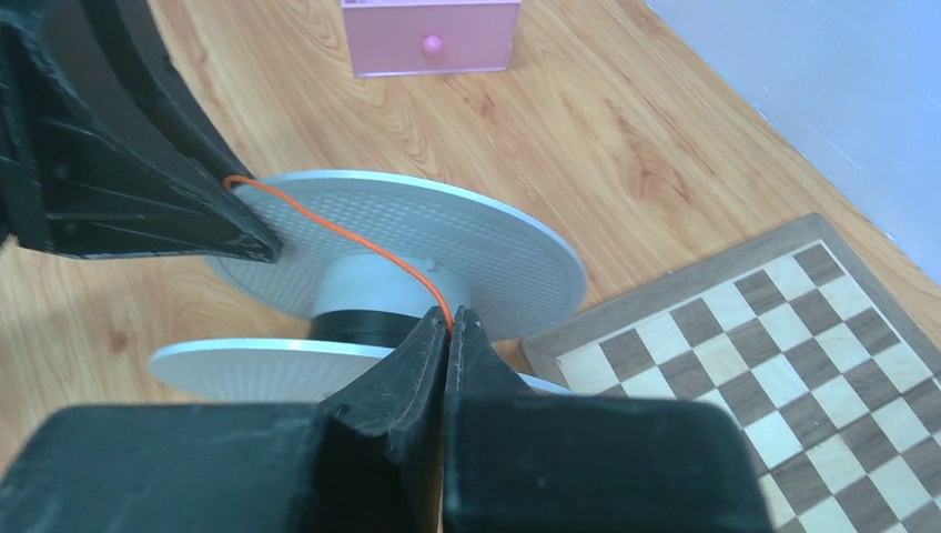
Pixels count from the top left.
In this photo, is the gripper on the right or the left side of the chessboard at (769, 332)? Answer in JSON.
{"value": "left"}
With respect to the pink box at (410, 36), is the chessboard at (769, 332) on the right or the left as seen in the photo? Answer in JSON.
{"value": "right"}
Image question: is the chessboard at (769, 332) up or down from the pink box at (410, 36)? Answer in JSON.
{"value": "down"}
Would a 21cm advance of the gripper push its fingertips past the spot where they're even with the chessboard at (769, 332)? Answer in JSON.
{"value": true}
